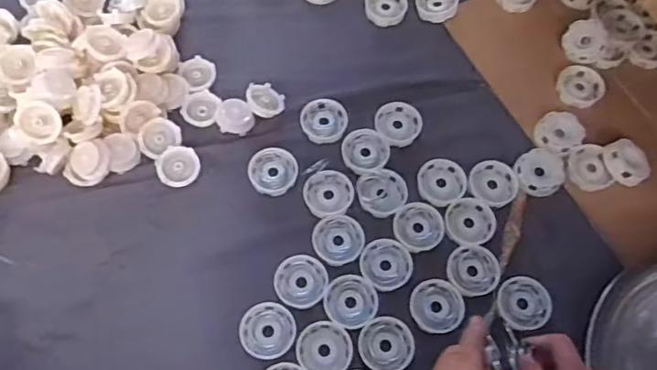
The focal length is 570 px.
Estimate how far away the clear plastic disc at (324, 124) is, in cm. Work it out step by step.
Edges: (299, 120), (348, 120)
True size ≈ 6.4 cm
Apparent size = 348 − 299 = 49 px
Depth = focal length × true size ÷ apparent size = 570 × 6.4 ÷ 49 = 74.4 cm
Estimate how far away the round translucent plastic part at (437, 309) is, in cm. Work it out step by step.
Edges: (409, 306), (465, 306)
True size ≈ 6.4 cm
Apparent size = 465 − 409 = 56 px
Depth = focal length × true size ÷ apparent size = 570 × 6.4 ÷ 56 = 65.1 cm
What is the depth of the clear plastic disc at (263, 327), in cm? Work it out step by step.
Edges: (238, 330), (296, 330)
True size ≈ 6.6 cm
Apparent size = 296 − 238 = 58 px
Depth = focal length × true size ÷ apparent size = 570 × 6.6 ÷ 58 = 64.9 cm
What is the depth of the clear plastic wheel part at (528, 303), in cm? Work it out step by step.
Edges: (496, 302), (552, 302)
True size ≈ 6.4 cm
Apparent size = 552 − 496 = 56 px
Depth = focal length × true size ÷ apparent size = 570 × 6.4 ÷ 56 = 65.1 cm
